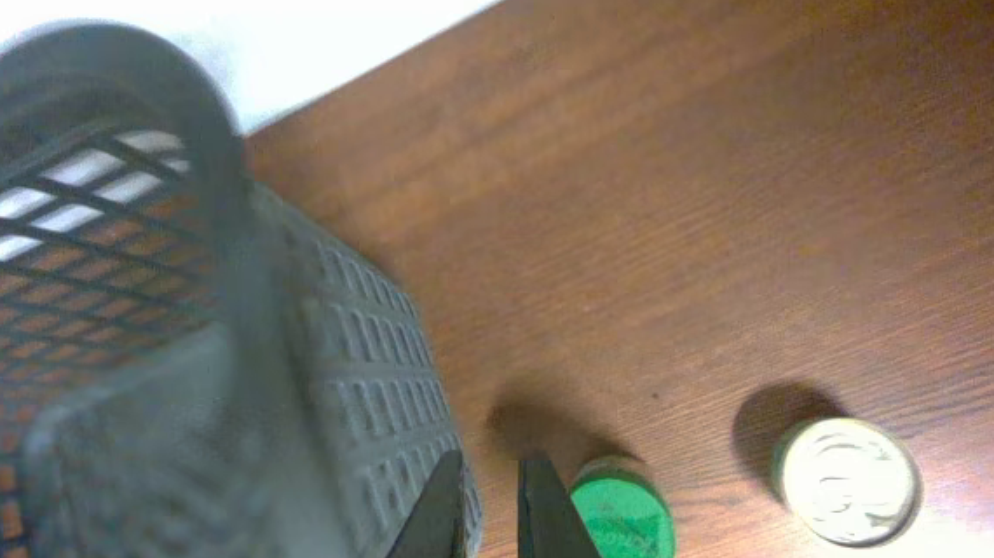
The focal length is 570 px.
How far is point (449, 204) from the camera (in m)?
0.449
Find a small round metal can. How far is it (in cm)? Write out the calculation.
Location: (844, 466)
Edge pixels: (805, 523), (891, 436)
Apparent size = √((891 - 805)² + (523 - 436)²) = 122 px
Actual size ≈ 7.2 cm
Distance = focal length · actual size / apparent size = 570 · 7.2 / 122 = 33.6 cm
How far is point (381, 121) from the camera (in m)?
0.474
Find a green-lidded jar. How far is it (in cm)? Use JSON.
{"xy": [616, 497], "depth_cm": 31.0}
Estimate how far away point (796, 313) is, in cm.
38.2
